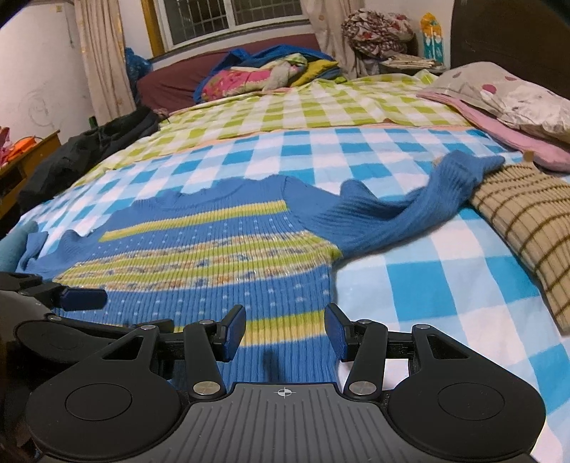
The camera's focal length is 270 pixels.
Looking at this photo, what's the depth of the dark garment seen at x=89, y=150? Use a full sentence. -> The camera's distance to the dark garment seen at x=89, y=150 comes out to 29.0 in.
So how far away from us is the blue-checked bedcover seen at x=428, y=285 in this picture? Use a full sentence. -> The camera's distance to the blue-checked bedcover seen at x=428, y=285 comes out to 8.1 in.
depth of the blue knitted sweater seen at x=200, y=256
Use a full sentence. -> The camera is separated from the blue knitted sweater seen at x=200, y=256 by 10.5 in.
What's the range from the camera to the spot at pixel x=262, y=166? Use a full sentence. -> The distance between the lens and the spot at pixel x=262, y=166 is 17.4 in.
